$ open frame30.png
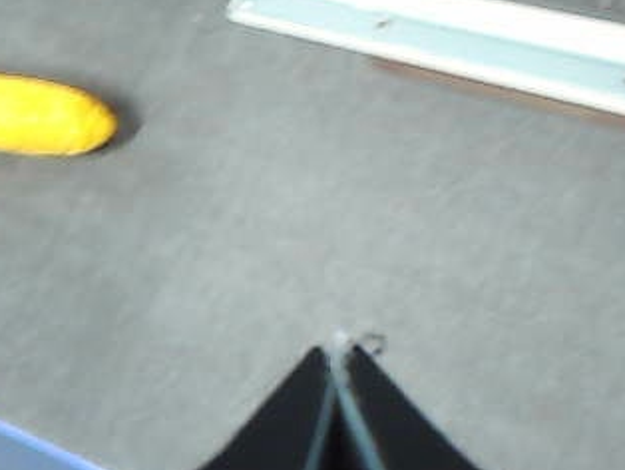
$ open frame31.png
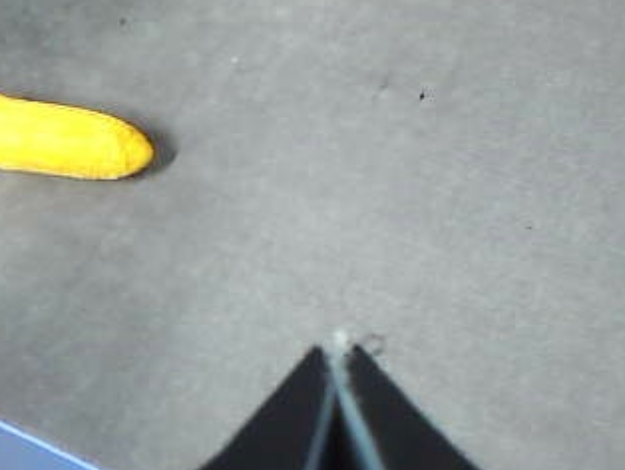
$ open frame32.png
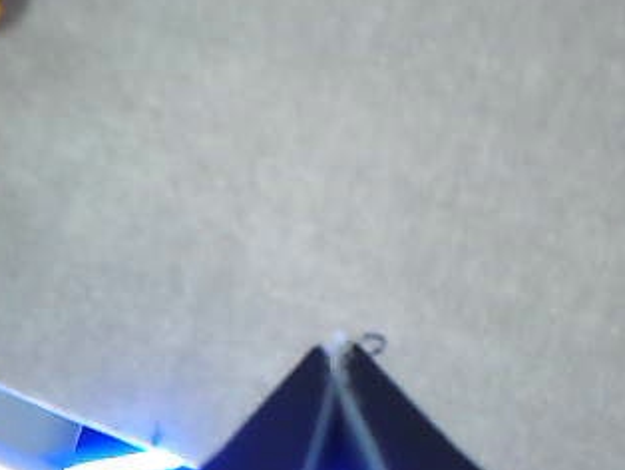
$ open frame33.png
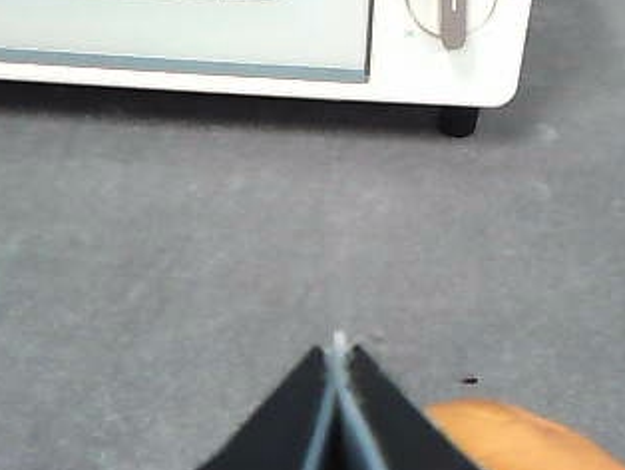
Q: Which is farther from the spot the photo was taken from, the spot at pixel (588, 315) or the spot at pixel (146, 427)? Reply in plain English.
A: The spot at pixel (588, 315) is more distant.
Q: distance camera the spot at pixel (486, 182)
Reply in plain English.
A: The depth is 15 inches.
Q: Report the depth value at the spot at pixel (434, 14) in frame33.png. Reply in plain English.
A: Close to 14 inches.
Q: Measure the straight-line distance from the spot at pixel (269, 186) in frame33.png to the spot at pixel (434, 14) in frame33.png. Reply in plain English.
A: roughly 4 inches
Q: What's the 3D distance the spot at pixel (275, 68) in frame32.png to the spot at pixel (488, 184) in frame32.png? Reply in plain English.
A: Roughly 4 inches in a straight line.
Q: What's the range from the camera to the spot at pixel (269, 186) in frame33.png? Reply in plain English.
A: About 15 inches.
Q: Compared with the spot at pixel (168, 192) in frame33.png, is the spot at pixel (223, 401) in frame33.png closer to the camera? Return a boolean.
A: True
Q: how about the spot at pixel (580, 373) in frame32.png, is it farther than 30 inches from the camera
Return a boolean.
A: False
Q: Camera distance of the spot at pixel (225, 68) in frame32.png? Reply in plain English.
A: Somewhere near 16 inches.
